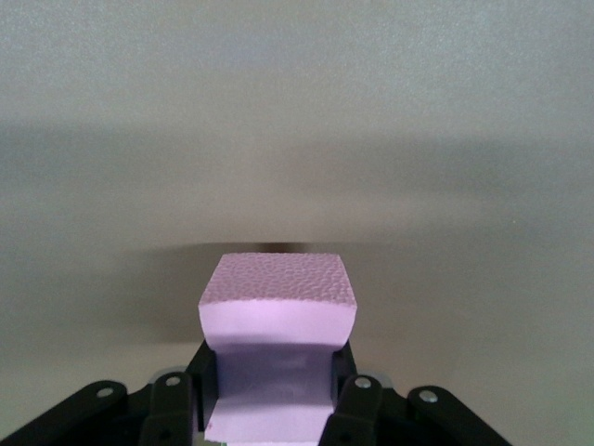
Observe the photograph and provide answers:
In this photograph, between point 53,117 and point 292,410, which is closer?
point 292,410

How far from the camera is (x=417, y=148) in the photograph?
8.06 inches

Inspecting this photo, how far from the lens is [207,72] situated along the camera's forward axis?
0.591 ft

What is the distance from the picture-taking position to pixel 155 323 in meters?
0.228

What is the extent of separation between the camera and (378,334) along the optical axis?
0.248m

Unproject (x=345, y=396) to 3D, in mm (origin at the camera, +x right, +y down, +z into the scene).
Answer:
(14, 52, 109)

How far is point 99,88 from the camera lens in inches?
7.00

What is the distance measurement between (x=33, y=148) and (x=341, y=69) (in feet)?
0.539

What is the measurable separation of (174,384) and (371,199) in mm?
145

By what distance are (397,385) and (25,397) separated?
0.842 ft

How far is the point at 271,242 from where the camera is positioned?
216 mm

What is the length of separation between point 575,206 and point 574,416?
19.2cm

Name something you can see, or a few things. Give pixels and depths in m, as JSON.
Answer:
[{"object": "pink block", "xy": [278, 302], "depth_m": 0.131}]

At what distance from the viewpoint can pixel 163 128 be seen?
188 mm

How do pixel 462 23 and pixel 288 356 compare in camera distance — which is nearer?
pixel 288 356

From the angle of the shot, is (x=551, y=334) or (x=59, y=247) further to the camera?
(x=551, y=334)

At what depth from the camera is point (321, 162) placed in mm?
202

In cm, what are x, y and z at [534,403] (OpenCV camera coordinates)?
(18.9, 14.3, 28.8)
